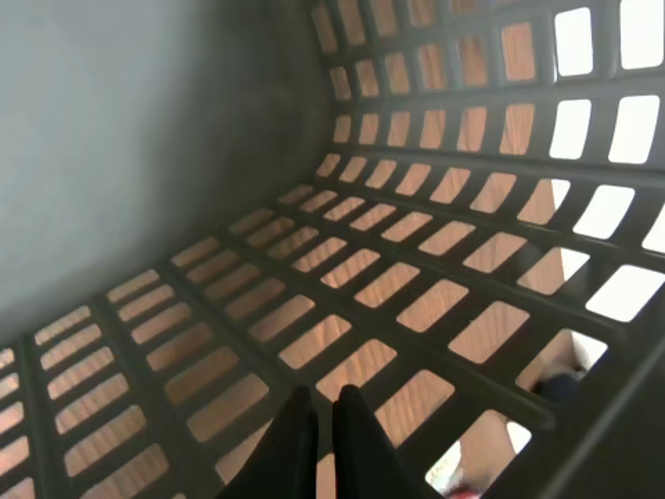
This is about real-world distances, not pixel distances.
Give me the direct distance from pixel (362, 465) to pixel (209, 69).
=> 24.2 centimetres
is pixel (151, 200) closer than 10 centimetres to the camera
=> no
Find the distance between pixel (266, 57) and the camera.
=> 26.6 centimetres
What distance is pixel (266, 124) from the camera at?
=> 27.5 centimetres
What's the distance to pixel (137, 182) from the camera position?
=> 24.3 centimetres
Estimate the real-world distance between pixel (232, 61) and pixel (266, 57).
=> 2.2 centimetres
